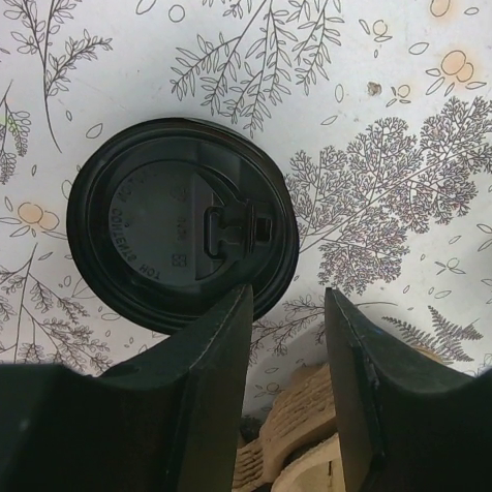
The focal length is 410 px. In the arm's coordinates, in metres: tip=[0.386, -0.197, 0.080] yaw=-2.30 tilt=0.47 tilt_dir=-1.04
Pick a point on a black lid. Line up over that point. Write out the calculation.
Black lid: at (181, 217)
Going straight down, the gripper lands at: (277, 255)
Gap right in the image ≈ -0.040 m
Gap up in the image ≈ 0.019 m
Image right, in the arm's axes = (cos(yaw), sin(yaw)) = (cos(-2.30), sin(-2.30)) = (-0.666, -0.746)
Image up, in the arm's axes = (-sin(yaw), cos(yaw)) = (0.746, -0.666)
Move = gap right · image right + gap up · image up = -0.040 · (-0.666, -0.746) + 0.019 · (0.746, -0.666) = (0.041, 0.017) m
Goal = tip + move = (0.386, -0.197) + (0.041, 0.017) = (0.427, -0.180) m
Distance to move = √(0.041² + 0.017²) = 0.044 m
Lined up to begin with (within 0.02 m)? 0.044 ≥ 0.02, so no
